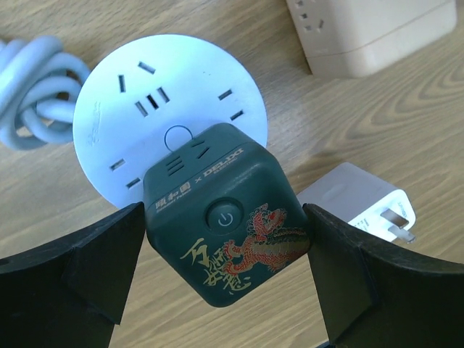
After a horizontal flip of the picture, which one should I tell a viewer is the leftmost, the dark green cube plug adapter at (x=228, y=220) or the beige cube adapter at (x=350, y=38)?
the beige cube adapter
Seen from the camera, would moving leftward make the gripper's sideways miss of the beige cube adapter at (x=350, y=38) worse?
yes
